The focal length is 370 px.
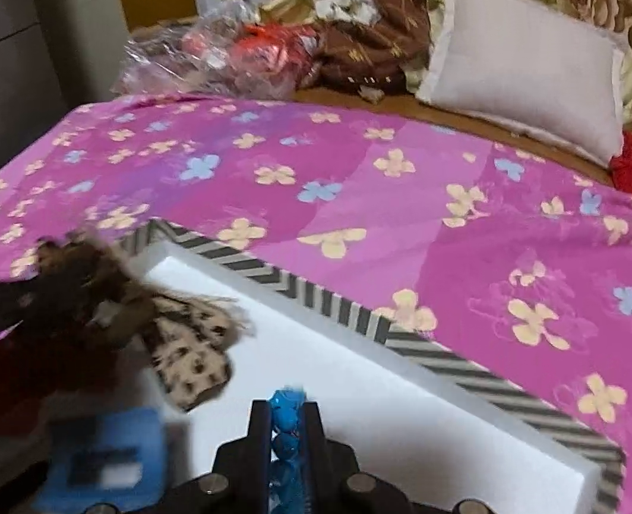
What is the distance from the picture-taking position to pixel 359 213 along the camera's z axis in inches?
11.77

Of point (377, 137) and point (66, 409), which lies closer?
point (66, 409)

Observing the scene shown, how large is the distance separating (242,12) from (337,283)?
0.765 metres

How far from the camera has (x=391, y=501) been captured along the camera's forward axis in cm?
6.3

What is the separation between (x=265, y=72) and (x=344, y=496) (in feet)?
2.271

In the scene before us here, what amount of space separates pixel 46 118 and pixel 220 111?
96.5 cm

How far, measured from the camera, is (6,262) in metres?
0.292

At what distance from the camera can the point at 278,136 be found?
0.426 m

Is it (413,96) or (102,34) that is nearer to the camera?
(413,96)

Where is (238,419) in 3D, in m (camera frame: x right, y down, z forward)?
(-0.039, 0.082, 0.168)

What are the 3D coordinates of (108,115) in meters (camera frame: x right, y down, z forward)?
(-0.370, -0.281, 0.564)

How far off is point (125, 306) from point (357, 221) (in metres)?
0.186

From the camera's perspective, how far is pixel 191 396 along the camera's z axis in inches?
6.60

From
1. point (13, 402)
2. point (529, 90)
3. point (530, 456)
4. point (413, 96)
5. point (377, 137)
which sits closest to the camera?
point (13, 402)

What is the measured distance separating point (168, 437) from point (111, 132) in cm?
52.3

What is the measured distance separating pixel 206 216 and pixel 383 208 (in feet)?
0.498

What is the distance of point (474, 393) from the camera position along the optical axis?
157 millimetres

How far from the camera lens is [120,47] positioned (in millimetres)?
1107

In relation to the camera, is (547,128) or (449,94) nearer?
(547,128)

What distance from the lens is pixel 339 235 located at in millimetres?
256

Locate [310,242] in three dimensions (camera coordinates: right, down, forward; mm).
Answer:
(-3, -10, 253)

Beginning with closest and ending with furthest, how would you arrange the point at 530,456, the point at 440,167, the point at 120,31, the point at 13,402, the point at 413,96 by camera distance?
the point at 13,402
the point at 530,456
the point at 440,167
the point at 413,96
the point at 120,31

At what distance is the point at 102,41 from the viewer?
1.104m
